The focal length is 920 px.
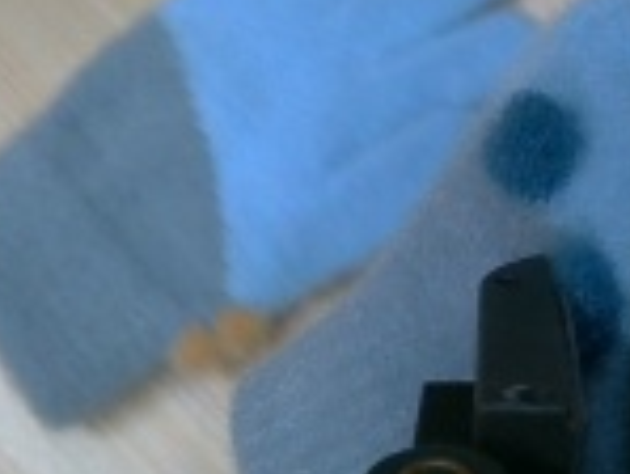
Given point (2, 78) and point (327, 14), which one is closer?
point (327, 14)

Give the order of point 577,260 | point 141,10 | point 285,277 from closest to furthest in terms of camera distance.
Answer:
point 577,260
point 285,277
point 141,10

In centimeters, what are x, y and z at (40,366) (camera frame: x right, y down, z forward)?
(-5.1, 2.5, 19.1)

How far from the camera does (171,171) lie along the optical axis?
19.7 centimetres

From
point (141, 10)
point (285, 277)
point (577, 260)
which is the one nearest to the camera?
point (577, 260)

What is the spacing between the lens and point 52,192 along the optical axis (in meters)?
0.198

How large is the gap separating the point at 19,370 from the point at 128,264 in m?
0.029

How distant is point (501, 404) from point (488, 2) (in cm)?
15.5

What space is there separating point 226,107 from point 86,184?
32mm

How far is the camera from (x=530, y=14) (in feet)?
0.662

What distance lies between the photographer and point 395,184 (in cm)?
19.1

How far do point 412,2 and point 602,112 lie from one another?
118 millimetres

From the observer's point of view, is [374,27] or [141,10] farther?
[141,10]

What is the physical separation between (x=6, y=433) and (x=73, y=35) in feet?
0.292

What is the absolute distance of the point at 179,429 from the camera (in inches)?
7.74

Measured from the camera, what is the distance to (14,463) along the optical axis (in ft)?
0.664

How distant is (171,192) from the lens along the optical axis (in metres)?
0.196

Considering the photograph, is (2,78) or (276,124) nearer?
(276,124)

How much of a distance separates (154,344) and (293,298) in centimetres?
2.8

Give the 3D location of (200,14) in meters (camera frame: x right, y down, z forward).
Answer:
(-0.023, -0.047, 0.207)

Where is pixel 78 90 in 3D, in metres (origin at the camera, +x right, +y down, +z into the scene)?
(-0.047, -0.030, 0.203)

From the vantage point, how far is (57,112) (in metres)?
0.203

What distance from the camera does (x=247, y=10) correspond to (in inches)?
8.09
